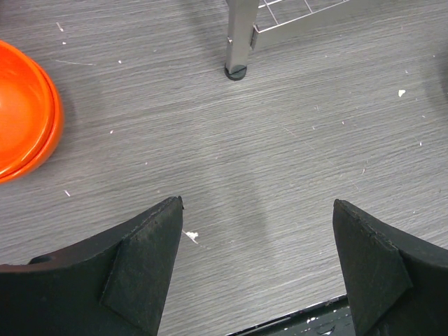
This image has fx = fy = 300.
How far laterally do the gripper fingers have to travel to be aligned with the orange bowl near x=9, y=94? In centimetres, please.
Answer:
Left by 20.3 cm.
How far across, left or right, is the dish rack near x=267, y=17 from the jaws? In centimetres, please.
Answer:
Right by 0.9 cm.
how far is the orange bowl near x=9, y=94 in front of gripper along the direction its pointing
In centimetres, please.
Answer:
12.1 cm.
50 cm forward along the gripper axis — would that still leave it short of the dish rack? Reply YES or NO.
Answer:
NO.
